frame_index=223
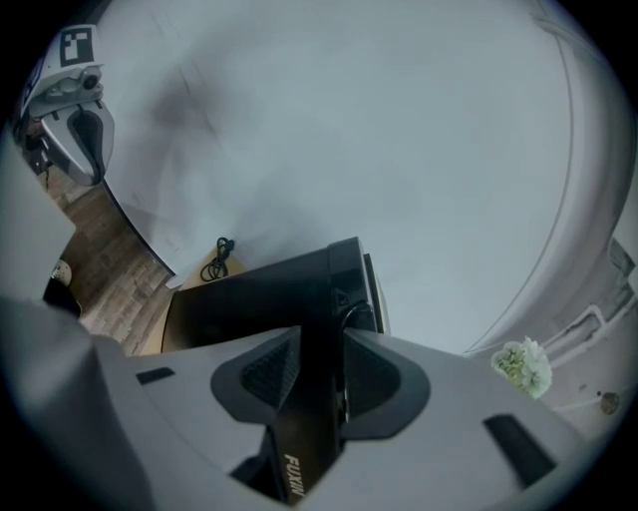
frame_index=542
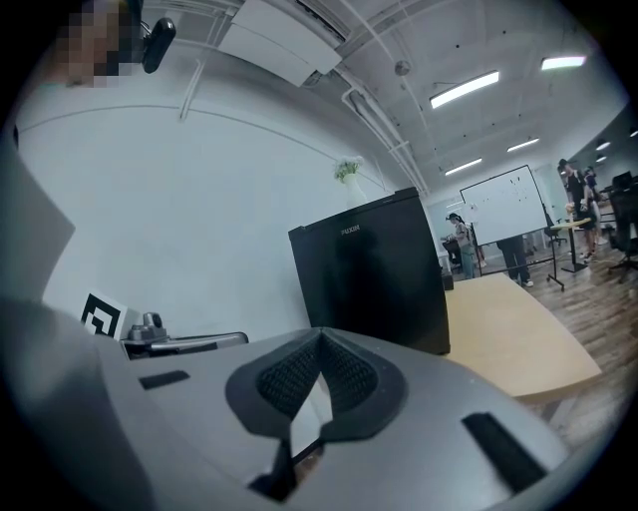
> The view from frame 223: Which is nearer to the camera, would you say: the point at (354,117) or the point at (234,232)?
the point at (354,117)
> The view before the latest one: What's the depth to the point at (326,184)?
0.355m
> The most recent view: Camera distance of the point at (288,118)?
1.117m
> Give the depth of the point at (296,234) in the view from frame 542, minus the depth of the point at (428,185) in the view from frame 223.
0.169m
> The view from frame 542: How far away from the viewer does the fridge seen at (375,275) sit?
0.389m
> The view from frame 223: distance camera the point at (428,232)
0.400m
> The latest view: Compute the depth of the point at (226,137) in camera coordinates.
0.677m
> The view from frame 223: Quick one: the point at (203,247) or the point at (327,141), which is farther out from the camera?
the point at (203,247)
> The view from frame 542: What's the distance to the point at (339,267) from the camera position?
0.427m
